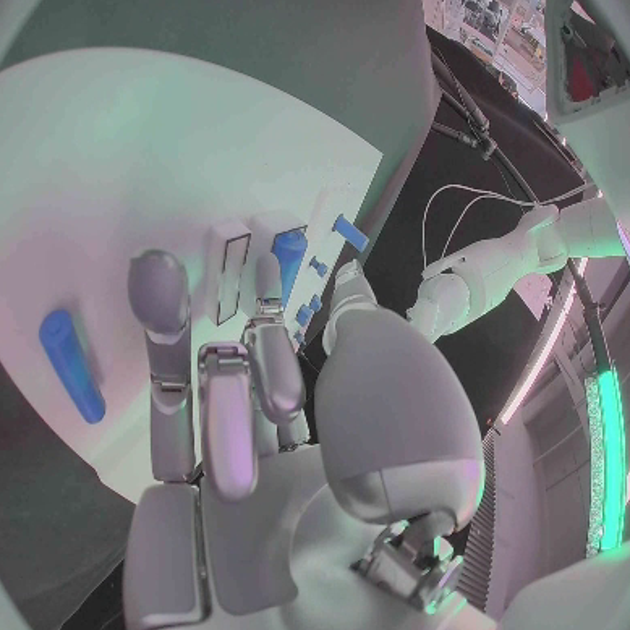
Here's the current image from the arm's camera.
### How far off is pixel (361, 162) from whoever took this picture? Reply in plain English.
In camera coordinates, pixel (361, 162) has a depth of 22.5cm.

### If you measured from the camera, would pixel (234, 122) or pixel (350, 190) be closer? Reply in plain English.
Looking at pixel (234, 122) and pixel (350, 190), what sits nearer the lens is pixel (234, 122).

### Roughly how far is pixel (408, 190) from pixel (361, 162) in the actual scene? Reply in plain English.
The direct distance between pixel (408, 190) and pixel (361, 162) works out to 52.0cm.

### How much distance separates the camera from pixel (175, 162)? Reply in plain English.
Pixel (175, 162) sits 6.7cm from the camera.

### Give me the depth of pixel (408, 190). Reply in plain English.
The distance from the camera to pixel (408, 190) is 63.6cm.

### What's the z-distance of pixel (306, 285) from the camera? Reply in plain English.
The image puts pixel (306, 285) at a depth of 28.0cm.

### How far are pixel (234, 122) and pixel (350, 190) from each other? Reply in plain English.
Pixel (234, 122) and pixel (350, 190) sit about 18.5cm from each other.

